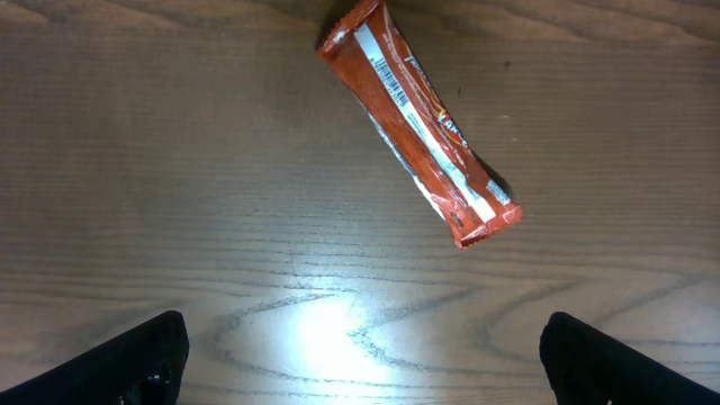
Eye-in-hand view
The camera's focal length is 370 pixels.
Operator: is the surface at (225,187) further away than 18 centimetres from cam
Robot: yes
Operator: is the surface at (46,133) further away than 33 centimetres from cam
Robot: no
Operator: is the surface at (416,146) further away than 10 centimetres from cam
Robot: yes
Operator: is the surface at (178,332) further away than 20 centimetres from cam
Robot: no
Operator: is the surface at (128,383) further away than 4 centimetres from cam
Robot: yes
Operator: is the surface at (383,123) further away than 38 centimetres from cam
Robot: no
